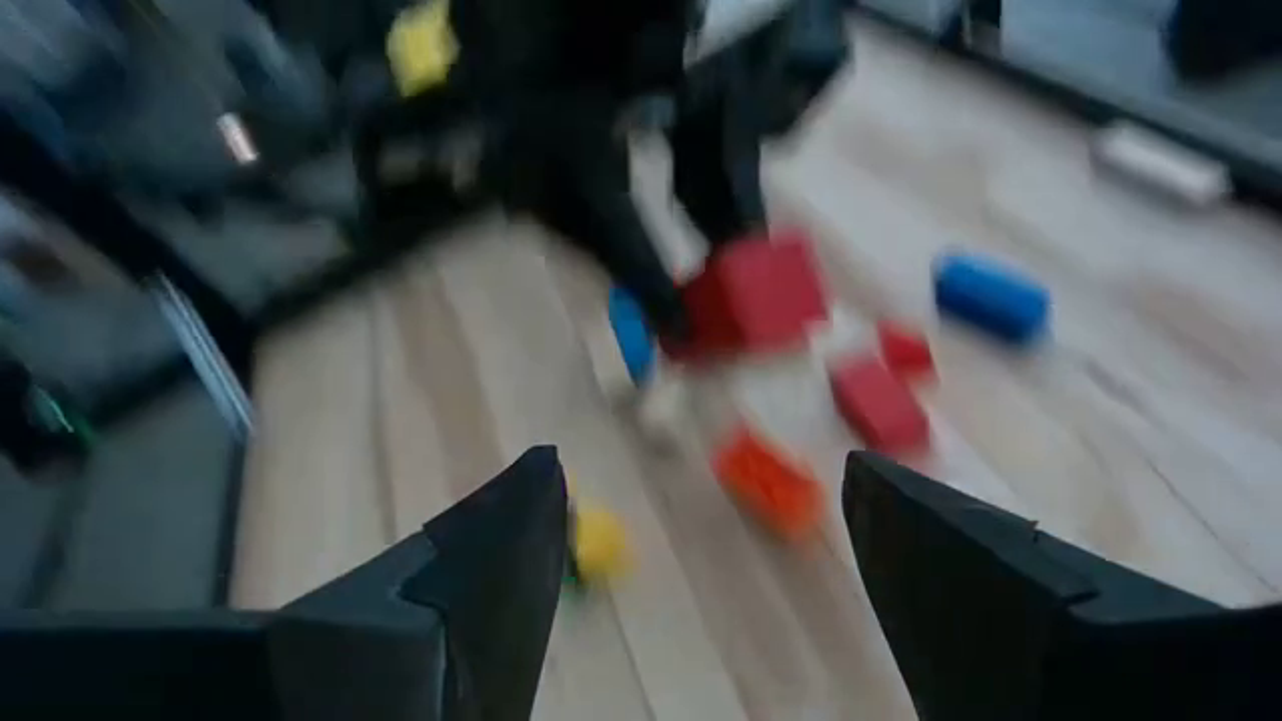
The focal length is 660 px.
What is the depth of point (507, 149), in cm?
19.8
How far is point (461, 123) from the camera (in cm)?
20.0
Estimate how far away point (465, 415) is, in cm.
52.0
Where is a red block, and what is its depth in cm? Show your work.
Position in the image: (884, 413)
Endpoints: (846, 360), (908, 449)
Size in the image = sqrt((908 - 846)^2 + (449 - 360)^2) = 108 px
Actual size: about 6.3 cm
Depth = focal length * actual size / size in the image = 660 * 6.3 / 108 = 38.5 cm
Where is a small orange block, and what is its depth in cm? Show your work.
Position in the image: (768, 481)
Endpoints: (725, 447), (816, 522)
Size in the image = sqrt((816 - 725)^2 + (522 - 447)^2) = 118 px
Actual size: about 6.7 cm
Depth = focal length * actual size / size in the image = 660 * 6.7 / 118 = 37.5 cm
